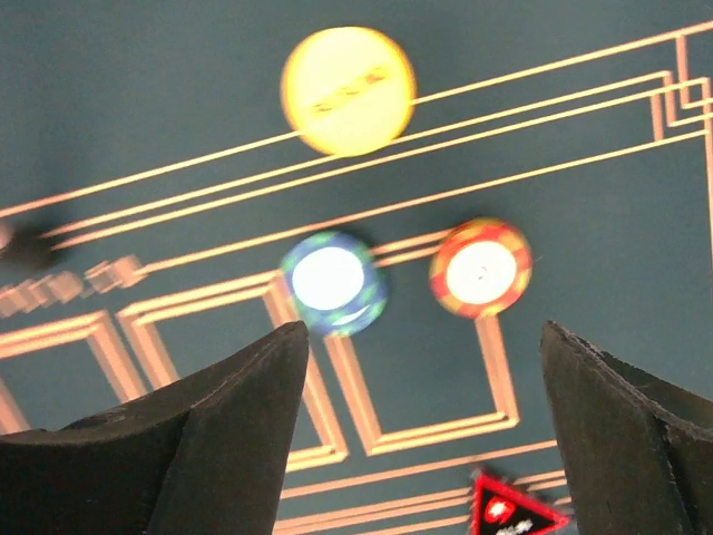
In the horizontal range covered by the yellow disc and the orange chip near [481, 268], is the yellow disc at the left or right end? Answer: left
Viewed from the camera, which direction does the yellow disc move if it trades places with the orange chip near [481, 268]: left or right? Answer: right
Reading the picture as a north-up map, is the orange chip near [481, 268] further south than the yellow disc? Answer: yes
